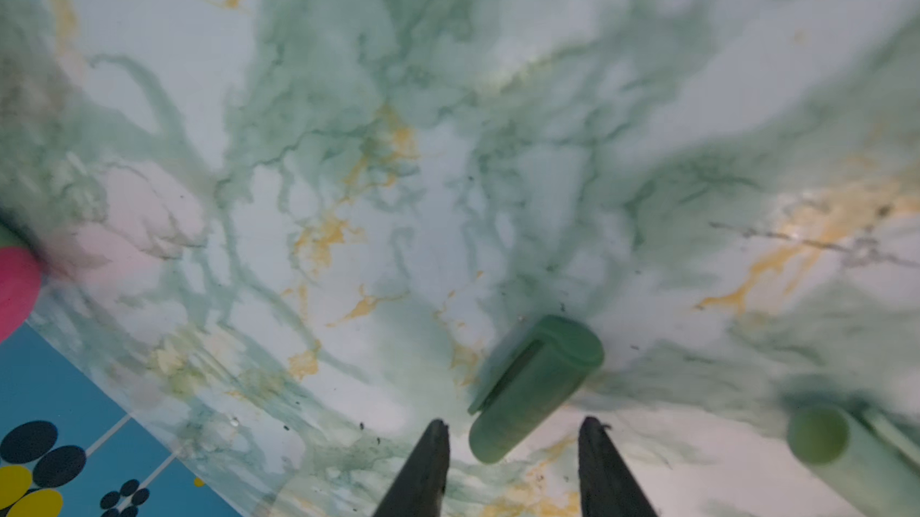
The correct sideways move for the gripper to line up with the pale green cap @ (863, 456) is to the right.
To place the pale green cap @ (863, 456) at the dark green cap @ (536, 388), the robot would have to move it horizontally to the left in the image.
